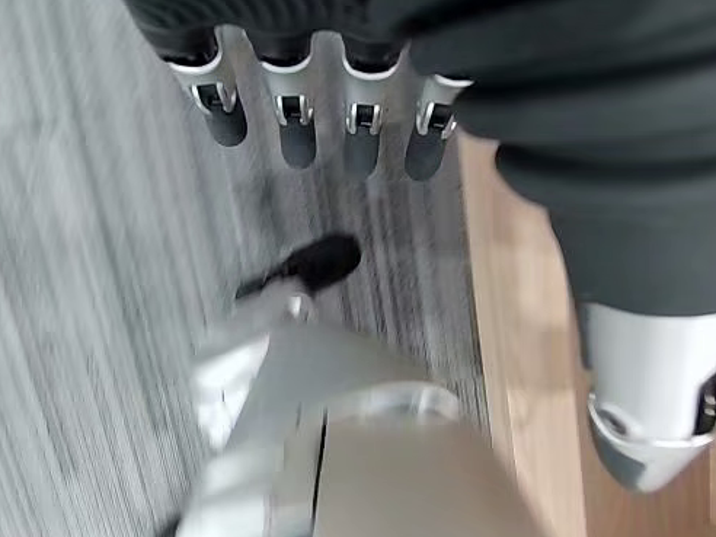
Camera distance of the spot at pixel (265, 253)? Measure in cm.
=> Roughly 60.3 cm
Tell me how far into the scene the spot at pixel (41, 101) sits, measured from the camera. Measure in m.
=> Roughly 0.480 m
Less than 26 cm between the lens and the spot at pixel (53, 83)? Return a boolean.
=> False
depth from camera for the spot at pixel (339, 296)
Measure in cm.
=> Roughly 65.8 cm
